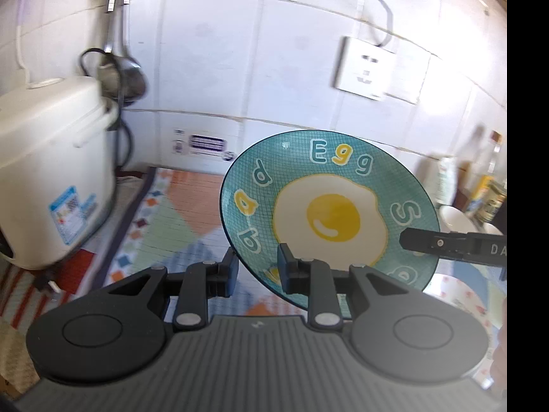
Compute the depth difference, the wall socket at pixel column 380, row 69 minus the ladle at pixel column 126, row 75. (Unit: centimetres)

4.5 cm.

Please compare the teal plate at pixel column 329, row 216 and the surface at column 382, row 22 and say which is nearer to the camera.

The teal plate at pixel column 329, row 216.

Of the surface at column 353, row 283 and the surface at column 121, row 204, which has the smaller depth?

The surface at column 353, row 283.

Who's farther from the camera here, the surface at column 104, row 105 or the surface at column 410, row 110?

The surface at column 410, row 110.

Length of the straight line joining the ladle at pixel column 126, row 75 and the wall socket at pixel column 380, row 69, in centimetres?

37.9 cm.

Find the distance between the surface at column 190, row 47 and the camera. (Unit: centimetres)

29.3 cm.

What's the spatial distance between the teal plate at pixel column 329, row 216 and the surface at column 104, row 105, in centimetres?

30.6 cm.

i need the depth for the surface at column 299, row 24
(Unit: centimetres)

27.2 cm.

